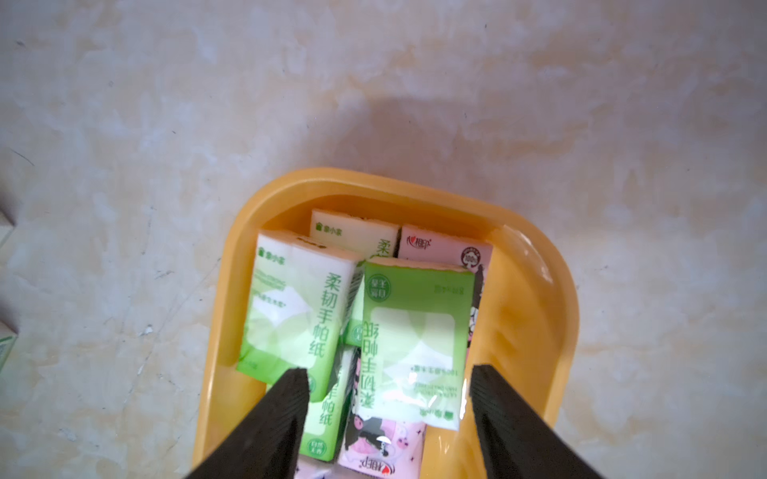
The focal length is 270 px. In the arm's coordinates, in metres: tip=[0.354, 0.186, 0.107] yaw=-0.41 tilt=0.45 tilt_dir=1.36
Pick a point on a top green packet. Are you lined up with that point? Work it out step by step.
Top green packet: at (414, 331)
Where the gripper would land: (391, 348)
Gap right in the image ≈ 0.011 m
Gap up in the image ≈ 0.008 m
Image right, in the arm's axes = (cos(yaw), sin(yaw)) = (cos(-0.41), sin(-0.41)) = (0.917, -0.399)
Image up, in the arm's axes = (-sin(yaw), cos(yaw)) = (0.399, 0.917)
Move = gap right × image right + gap up × image up = 0.011 × (0.917, -0.399) + 0.008 × (0.399, 0.917) = (0.013, 0.003) m
Goal = tip + move = (0.354, 0.186) + (0.013, 0.003) = (0.367, 0.189) m
Distance to move = √(0.013² + 0.003²) = 0.013 m
Lined up (within 0.02 m)? 0.013 < 0.02, so yes
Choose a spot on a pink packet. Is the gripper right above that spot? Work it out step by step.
Pink packet: at (440, 244)
Where the gripper would land: (391, 348)
Gap right in the image ≈ 0.026 m
Gap up in the image ≈ 0.045 m
Image right, in the arm's axes = (cos(yaw), sin(yaw)) = (cos(-0.41), sin(-0.41)) = (0.917, -0.399)
Image up, in the arm's axes = (-sin(yaw), cos(yaw)) = (0.399, 0.917)
Move = gap right × image right + gap up × image up = 0.026 × (0.917, -0.399) + 0.045 × (0.399, 0.917) = (0.042, 0.031) m
Goal = tip + move = (0.354, 0.186) + (0.042, 0.031) = (0.396, 0.217) m
Distance to move = √(0.042² + 0.031²) = 0.052 m
Lined up (within 0.02 m)? 0.052 ≥ 0.02, so no
